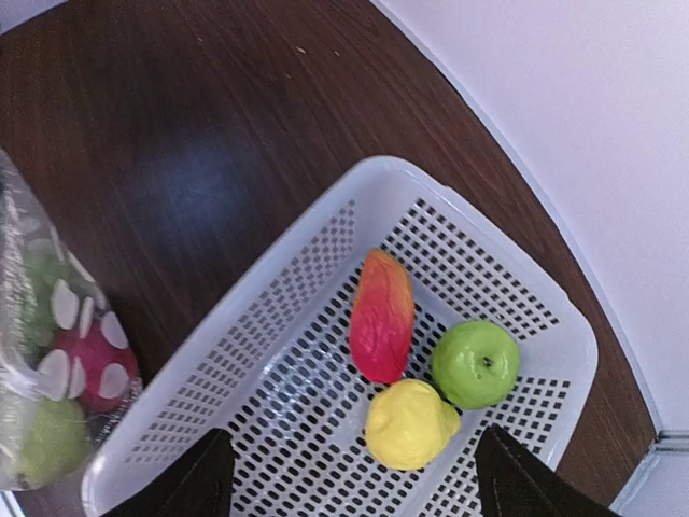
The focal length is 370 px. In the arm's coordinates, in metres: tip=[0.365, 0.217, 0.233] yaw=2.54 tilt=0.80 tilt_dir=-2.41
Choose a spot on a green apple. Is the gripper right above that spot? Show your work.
Green apple: pixel (476, 363)
Where the gripper would land: (295, 409)
Offset right in the image ≈ 0.134 m
Offset up in the image ≈ 0.033 m
Image right, in the arm's axes = (cos(yaw), sin(yaw)) = (cos(2.54), sin(2.54)) = (-0.824, 0.566)
Image up, in the arm's axes = (-sin(yaw), cos(yaw)) = (-0.566, -0.824)
Move = offset right * image right + offset up * image up = 0.134 * (-0.824, 0.566) + 0.033 * (-0.566, -0.824) = (-0.129, 0.049) m
New position = tip + move = (0.365, 0.217) + (-0.129, 0.049) = (0.236, 0.266) m
Length of the move = sqrt((-0.129)^2 + 0.049^2) = 0.138 m
Lined up (within 0.02 m)? 0.138 >= 0.02, so no
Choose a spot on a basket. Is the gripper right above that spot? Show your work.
Basket: pixel (269, 284)
Where the gripper would land: (295, 409)
Offset right in the image ≈ -0.024 m
Offset up in the image ≈ 0.081 m
Image right, in the arm's axes = (cos(yaw), sin(yaw)) = (cos(2.54), sin(2.54)) = (-0.824, 0.566)
Image up, in the arm's axes = (-sin(yaw), cos(yaw)) = (-0.566, -0.824)
Move = offset right * image right + offset up * image up = -0.024 * (-0.824, 0.566) + 0.081 * (-0.566, -0.824) = (-0.026, -0.080) m
New position = tip + move = (0.365, 0.217) + (-0.026, -0.080) = (0.339, 0.137) m
Length of the move = sqrt((-0.026)^2 + (-0.080)^2) = 0.084 m
Lined up (within 0.02 m)? 0.084 >= 0.02, so no
